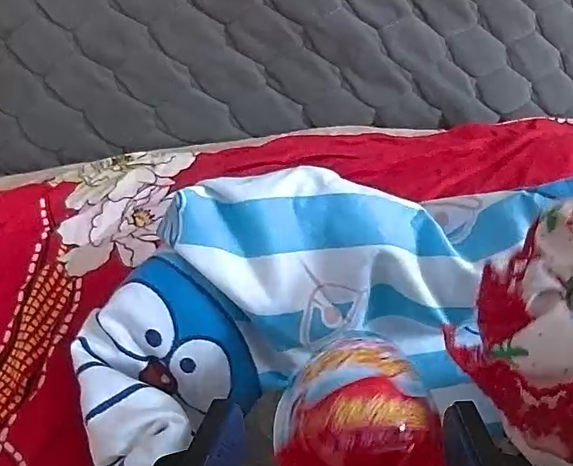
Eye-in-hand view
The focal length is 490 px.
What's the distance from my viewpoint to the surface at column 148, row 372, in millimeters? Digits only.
184
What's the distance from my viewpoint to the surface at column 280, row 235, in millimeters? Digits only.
194
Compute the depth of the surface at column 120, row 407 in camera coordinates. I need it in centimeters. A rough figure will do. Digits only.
16
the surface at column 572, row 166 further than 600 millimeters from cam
No
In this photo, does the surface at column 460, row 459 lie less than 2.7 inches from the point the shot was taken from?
No
